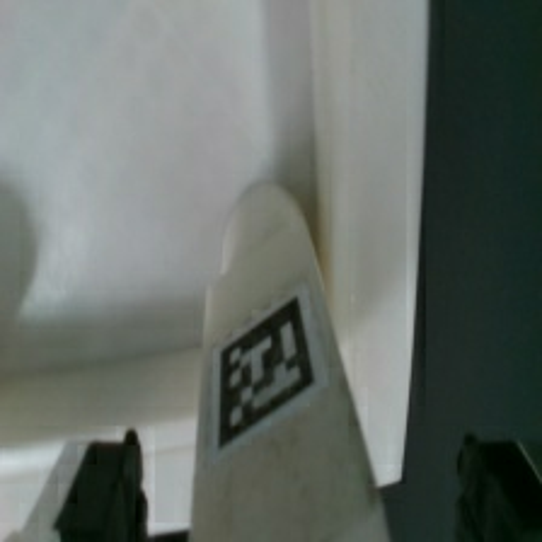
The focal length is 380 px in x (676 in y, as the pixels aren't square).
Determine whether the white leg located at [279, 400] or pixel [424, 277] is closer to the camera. The white leg located at [279, 400].
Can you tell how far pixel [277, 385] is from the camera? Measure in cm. ~7.6cm.
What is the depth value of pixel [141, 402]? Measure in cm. ~13.7cm.
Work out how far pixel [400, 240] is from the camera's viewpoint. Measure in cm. ~11.8cm.
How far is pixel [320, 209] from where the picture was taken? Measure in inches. ~5.3in.
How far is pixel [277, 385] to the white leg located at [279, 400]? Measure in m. ~0.003m.
